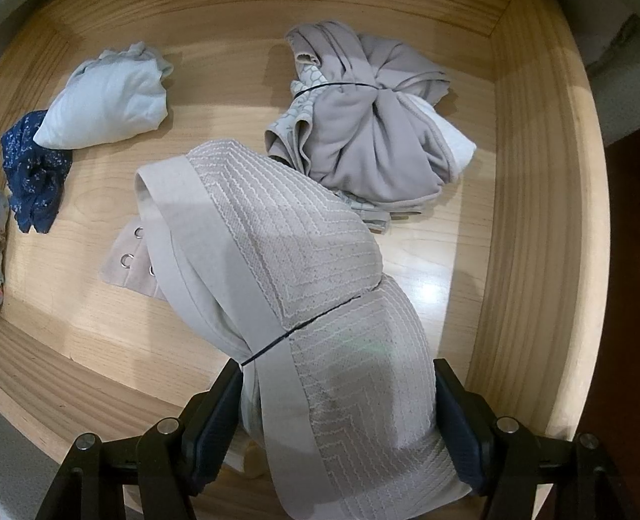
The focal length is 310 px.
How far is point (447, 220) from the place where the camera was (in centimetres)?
17.2

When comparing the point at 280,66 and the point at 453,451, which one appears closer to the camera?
the point at 453,451

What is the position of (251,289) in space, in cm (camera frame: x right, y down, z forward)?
(-1.9, 0.8, 8.5)

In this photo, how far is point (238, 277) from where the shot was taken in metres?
0.085

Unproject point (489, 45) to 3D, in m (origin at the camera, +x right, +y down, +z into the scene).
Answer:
(0.131, -0.180, 0.179)

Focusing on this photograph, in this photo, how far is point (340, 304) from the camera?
9.2 centimetres

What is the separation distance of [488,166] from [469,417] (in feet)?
0.532

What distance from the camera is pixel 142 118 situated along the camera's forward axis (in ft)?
0.560

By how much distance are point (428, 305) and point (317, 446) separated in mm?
116

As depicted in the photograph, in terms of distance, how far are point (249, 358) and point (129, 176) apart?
187 millimetres

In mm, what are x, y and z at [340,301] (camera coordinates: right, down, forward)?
(6, 12, 92)

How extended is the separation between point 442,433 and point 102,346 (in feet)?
0.748

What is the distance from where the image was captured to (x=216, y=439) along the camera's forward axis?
7.2 cm

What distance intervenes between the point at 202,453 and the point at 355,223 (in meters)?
0.086

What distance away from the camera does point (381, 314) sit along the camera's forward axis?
95 mm

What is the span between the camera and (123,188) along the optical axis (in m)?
0.194

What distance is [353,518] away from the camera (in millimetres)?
72

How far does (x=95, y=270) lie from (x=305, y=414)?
0.205 m

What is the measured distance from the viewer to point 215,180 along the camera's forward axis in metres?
0.092

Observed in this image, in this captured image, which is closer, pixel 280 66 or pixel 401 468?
pixel 401 468
